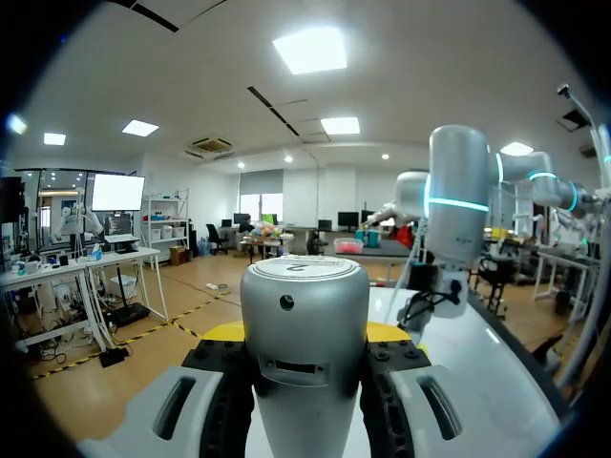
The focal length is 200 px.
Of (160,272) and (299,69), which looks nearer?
(299,69)

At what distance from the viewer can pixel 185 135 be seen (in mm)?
2892

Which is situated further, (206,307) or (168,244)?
(168,244)

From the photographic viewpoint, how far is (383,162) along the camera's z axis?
4.548 meters

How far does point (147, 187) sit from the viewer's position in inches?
130.95

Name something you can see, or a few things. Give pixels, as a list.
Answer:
- silver inspection probe (304, 296)

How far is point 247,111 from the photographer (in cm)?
246.9

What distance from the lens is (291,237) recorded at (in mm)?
2741

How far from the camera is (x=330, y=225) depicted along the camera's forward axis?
459.0cm

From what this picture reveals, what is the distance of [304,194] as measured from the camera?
5137 millimetres

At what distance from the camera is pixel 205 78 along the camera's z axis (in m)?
1.525

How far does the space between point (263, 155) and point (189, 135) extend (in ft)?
5.927

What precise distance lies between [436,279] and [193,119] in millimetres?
3520

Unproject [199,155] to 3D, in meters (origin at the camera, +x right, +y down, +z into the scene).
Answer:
(-2.661, -1.940, 4.040)

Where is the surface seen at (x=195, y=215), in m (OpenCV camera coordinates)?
(-2.991, -0.541, 4.647)

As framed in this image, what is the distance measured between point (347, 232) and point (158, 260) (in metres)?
4.250

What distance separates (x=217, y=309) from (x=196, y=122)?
2.853 metres

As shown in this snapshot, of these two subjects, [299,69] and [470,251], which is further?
[299,69]
